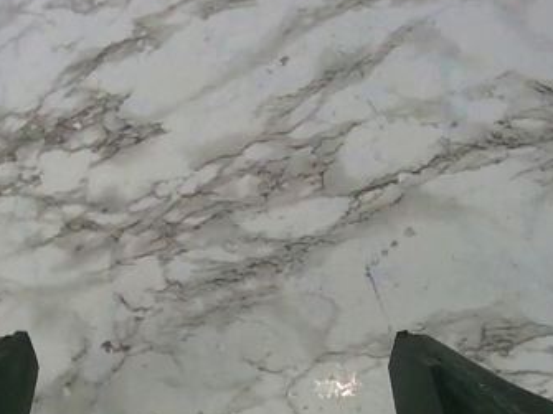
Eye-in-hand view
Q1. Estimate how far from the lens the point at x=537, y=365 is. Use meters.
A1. 0.350 meters

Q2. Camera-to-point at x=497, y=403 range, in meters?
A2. 0.097 meters

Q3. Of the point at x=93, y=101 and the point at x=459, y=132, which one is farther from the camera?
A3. the point at x=93, y=101

